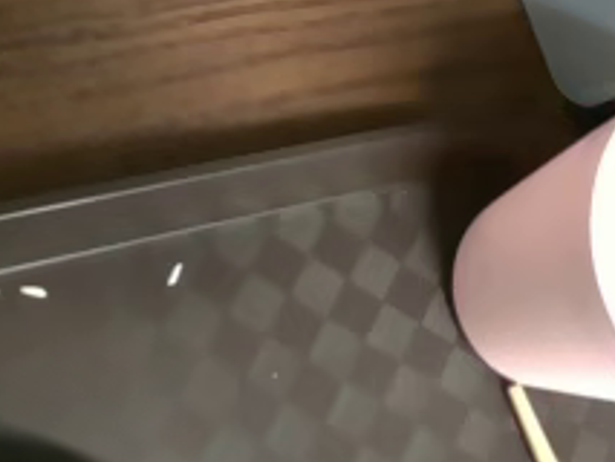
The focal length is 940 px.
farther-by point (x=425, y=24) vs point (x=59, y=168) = 4.2 centimeters
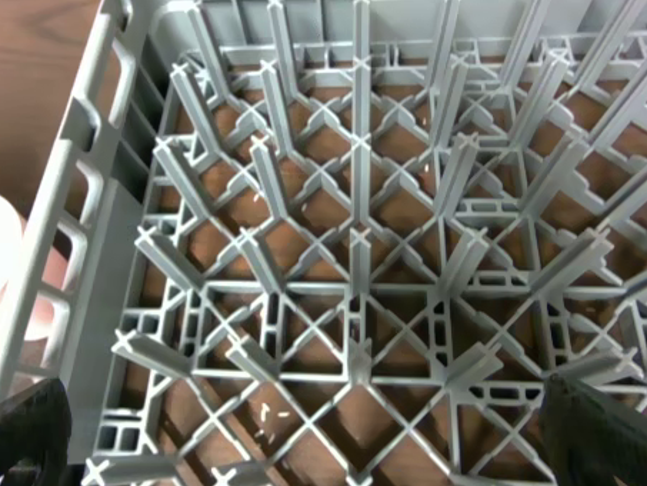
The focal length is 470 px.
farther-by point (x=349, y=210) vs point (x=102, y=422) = 5.3 centimeters
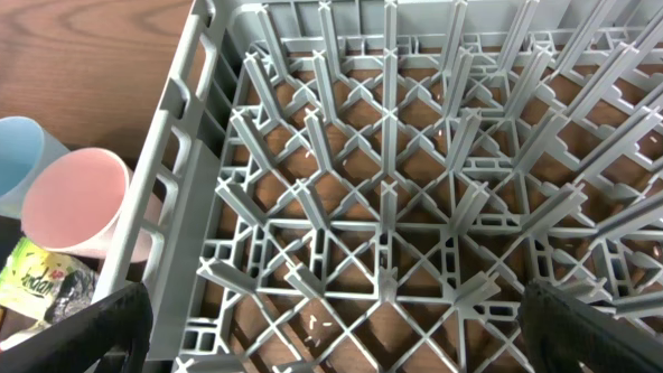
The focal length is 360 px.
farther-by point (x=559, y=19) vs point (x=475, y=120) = 9.6 centimeters
